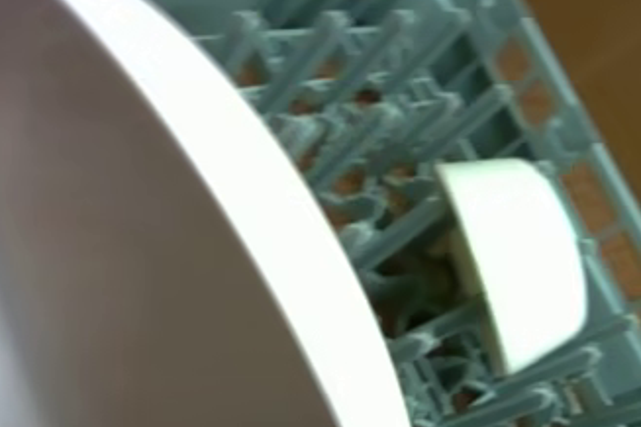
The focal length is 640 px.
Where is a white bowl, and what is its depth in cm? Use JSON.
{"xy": [516, 245], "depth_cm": 29.9}
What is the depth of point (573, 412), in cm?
41.0
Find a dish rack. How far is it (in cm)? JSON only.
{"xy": [394, 81], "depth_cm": 40.3}
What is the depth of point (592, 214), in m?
0.418
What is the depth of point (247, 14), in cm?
32.9
